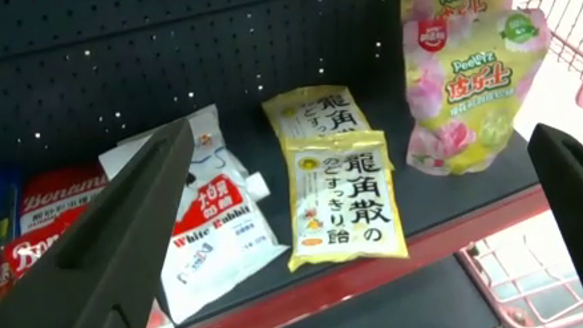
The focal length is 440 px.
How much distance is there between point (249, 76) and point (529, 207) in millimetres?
417

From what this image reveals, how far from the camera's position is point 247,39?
574 millimetres

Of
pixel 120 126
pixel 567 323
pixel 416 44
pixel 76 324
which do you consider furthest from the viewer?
pixel 567 323

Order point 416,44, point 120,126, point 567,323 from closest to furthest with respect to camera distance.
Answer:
point 416,44 → point 120,126 → point 567,323

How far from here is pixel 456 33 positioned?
46.1 cm

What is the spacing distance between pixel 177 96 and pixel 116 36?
0.11 m

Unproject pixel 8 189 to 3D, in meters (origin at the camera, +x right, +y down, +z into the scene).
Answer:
(-0.341, 0.030, 0.561)

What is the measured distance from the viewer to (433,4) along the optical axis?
0.56m

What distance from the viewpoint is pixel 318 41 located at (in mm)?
612

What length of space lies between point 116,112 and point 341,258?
0.35 m

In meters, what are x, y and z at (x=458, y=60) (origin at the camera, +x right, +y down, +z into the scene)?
(0.185, -0.114, 0.464)

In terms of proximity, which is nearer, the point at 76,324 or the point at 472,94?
the point at 76,324

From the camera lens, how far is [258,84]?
628mm

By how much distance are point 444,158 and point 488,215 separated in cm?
9.1

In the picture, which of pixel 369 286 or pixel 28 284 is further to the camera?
pixel 369 286

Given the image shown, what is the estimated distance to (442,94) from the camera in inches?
18.87

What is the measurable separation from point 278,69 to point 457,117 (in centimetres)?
25.9

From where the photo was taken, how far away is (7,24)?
47.1 cm

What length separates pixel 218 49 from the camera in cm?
57.0

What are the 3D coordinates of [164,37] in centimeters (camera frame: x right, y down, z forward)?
(-15.2, -15.1, 53.6)

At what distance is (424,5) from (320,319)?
585 mm

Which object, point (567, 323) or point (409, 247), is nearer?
point (409, 247)

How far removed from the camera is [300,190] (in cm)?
52.1
